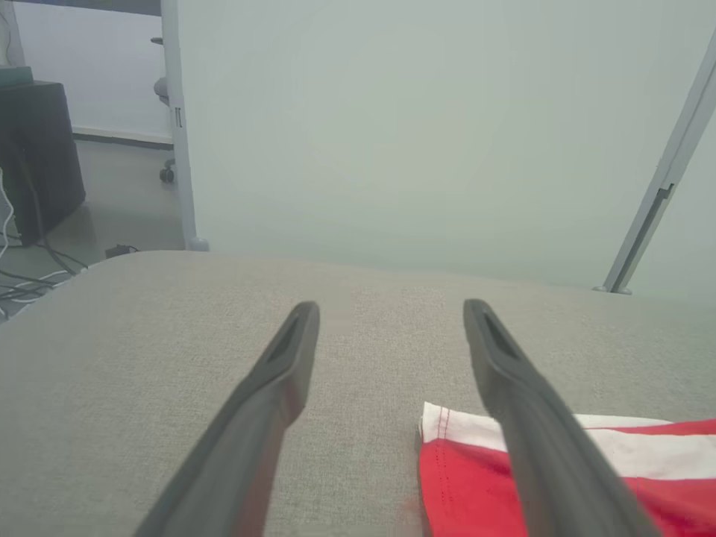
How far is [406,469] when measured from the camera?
0.774 ft

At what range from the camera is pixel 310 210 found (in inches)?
31.68

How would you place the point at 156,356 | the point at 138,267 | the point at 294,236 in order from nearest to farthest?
the point at 156,356
the point at 138,267
the point at 294,236

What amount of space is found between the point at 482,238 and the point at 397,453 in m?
0.646

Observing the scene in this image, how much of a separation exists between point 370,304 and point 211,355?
171mm

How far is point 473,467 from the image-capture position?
9.02 inches

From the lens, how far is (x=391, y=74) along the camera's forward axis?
0.680 metres

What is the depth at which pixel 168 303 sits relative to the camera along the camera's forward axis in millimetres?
393

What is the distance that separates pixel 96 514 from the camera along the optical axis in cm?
20.5

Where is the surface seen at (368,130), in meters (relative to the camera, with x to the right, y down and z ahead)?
(0.023, -0.271, 0.727)

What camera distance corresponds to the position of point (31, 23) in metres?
2.452

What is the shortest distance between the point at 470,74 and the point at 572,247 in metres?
0.451

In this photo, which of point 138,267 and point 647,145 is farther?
point 647,145

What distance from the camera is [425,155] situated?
74.1 cm

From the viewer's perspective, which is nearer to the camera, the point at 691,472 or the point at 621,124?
the point at 691,472

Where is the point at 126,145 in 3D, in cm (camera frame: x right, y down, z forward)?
(-166.7, -89.0, 282.1)

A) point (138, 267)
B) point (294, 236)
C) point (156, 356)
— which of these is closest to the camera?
point (156, 356)

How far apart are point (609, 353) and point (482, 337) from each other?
37.0 centimetres

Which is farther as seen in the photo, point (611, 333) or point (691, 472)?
point (611, 333)

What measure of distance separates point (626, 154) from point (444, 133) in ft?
1.303

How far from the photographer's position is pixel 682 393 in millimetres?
308

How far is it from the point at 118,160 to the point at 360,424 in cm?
281.6

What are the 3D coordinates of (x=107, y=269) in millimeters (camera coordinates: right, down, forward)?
(-298, 2, 464)
